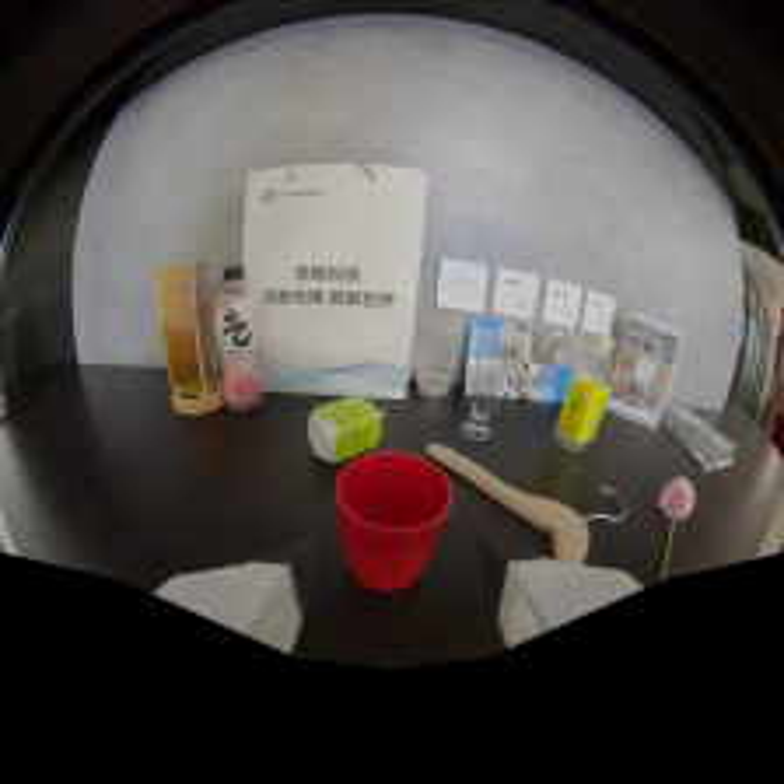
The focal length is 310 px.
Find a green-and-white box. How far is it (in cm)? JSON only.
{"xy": [344, 428], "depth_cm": 31.6}
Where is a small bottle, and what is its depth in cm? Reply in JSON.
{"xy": [236, 348], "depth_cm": 37.4}
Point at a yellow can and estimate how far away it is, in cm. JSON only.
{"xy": [582, 411], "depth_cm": 35.9}
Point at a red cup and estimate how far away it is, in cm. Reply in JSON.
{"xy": [393, 516], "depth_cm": 23.8}
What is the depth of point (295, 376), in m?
0.47
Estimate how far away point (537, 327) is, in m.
0.52
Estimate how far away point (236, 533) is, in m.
0.23
